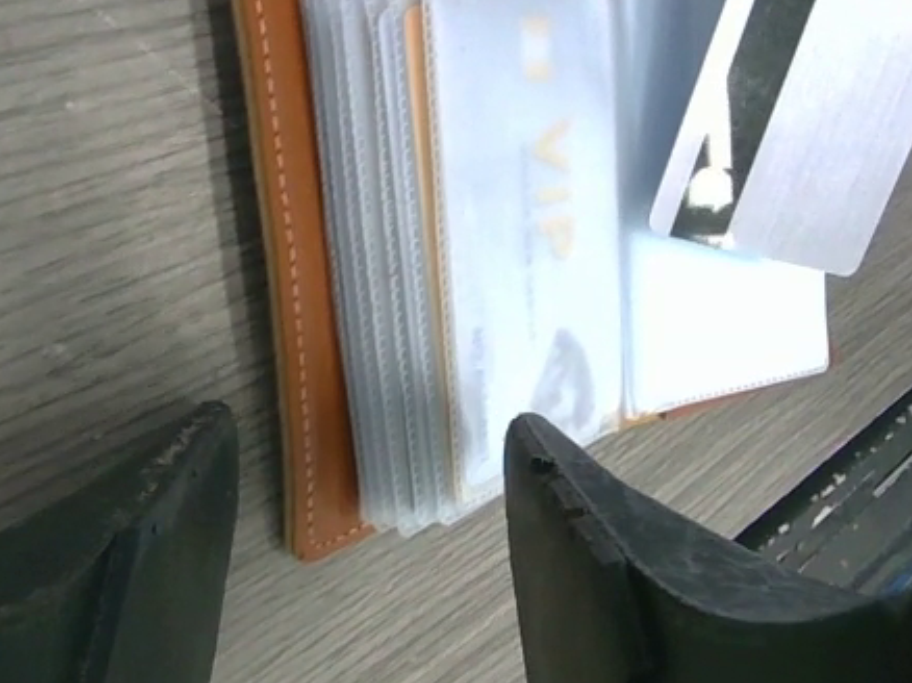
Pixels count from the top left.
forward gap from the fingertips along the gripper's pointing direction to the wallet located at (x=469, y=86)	1.6 inches
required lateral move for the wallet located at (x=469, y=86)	right
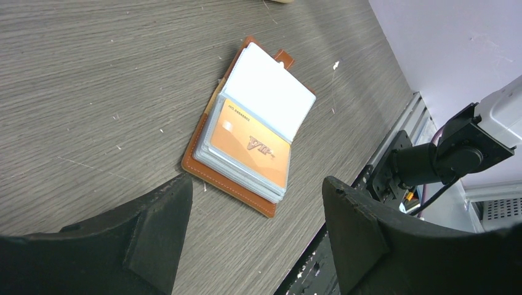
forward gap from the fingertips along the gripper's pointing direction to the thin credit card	3.1 inches
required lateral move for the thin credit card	left
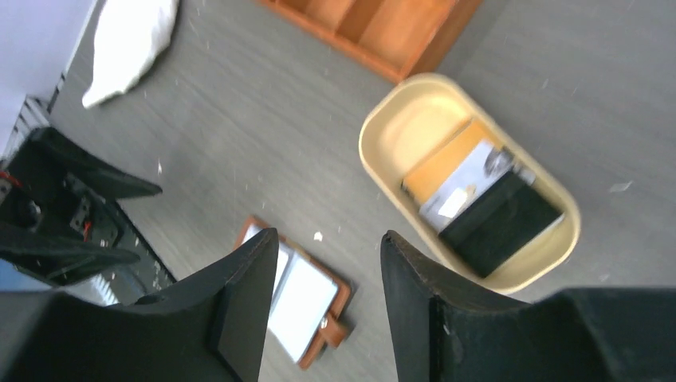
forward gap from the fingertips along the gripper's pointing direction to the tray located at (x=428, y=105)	7.6 inches
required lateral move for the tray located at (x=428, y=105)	right
